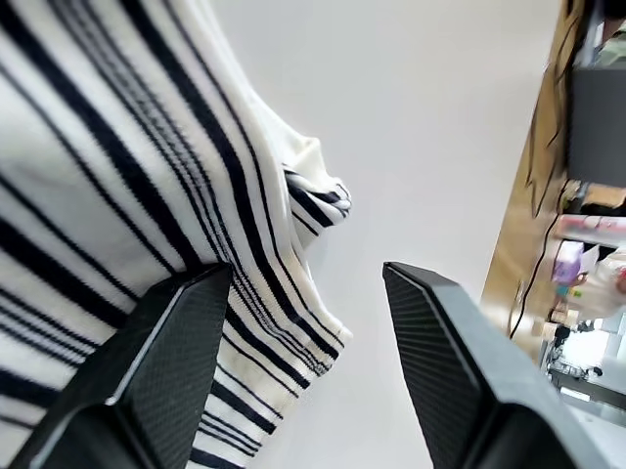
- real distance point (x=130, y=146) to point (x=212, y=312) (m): 0.05
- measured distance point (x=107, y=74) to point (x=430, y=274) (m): 0.09
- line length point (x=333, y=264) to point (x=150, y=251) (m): 0.07
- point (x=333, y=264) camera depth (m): 0.13
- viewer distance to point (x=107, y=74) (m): 0.06
